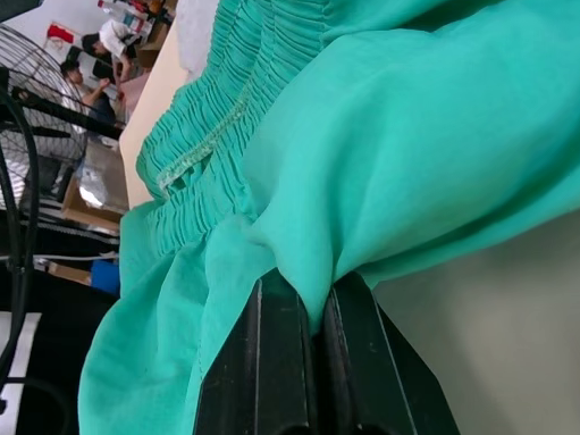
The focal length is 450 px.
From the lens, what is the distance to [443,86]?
0.075 meters

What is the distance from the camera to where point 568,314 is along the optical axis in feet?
0.298

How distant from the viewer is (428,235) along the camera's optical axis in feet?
0.277

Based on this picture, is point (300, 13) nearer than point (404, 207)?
No

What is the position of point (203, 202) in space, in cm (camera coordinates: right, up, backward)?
(-3.4, 0.6, -17.2)

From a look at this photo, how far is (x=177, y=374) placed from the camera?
12.1 cm

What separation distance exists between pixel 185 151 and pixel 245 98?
1.67 inches

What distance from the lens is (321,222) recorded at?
7.7 centimetres

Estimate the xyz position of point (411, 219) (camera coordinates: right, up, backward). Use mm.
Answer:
(21, 0, -78)

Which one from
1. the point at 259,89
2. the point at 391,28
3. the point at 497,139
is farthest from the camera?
the point at 259,89

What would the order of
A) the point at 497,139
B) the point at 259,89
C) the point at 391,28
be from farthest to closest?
the point at 259,89 > the point at 391,28 > the point at 497,139

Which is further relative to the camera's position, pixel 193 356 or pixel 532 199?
pixel 193 356

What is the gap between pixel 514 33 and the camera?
0.077 metres

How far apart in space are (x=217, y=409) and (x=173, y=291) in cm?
8.6

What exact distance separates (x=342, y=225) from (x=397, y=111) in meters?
0.022

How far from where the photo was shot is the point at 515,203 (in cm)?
8.6

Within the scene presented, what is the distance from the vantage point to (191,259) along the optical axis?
0.158 meters

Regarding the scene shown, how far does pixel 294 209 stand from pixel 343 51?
0.131ft

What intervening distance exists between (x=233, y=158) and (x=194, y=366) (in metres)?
0.084

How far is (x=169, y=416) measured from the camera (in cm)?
11.2

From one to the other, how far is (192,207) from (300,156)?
0.335 feet

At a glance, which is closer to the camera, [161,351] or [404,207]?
[404,207]

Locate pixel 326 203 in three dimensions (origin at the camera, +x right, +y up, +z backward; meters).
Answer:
(0.006, 0.002, -0.077)
